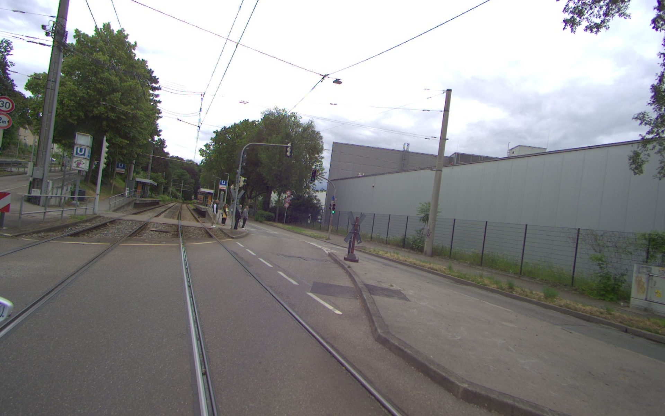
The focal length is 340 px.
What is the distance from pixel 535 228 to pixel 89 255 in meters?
21.7

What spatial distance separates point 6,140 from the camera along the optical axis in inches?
2429

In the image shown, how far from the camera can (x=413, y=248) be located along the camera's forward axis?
1011 inches

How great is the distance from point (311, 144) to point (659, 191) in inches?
1618

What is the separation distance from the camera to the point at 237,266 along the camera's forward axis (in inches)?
347

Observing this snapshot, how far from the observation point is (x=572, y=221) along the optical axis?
60.8 ft

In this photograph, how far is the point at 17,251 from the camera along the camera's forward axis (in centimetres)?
707

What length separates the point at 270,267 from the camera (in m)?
9.70

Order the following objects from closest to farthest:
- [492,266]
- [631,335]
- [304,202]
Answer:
[631,335], [492,266], [304,202]

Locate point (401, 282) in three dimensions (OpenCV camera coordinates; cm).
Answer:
(200, 184, 1002)

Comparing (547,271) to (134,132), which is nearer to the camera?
(547,271)

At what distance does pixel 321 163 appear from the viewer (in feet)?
200

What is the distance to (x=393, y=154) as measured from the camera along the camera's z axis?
163 feet

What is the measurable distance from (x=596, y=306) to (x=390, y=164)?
131 feet

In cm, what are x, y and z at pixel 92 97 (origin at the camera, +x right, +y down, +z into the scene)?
(-1948, -933, 2760)

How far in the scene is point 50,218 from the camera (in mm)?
12876

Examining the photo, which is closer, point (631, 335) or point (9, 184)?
point (631, 335)

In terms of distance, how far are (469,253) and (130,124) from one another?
28805mm

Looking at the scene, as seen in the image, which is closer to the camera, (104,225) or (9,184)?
(104,225)

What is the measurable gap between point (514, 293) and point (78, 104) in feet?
108

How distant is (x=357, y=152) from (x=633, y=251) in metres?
37.2

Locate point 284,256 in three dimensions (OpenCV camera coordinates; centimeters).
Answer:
(-191, 146, 1316)

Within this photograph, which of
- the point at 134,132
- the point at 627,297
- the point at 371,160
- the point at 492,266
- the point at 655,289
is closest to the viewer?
the point at 655,289
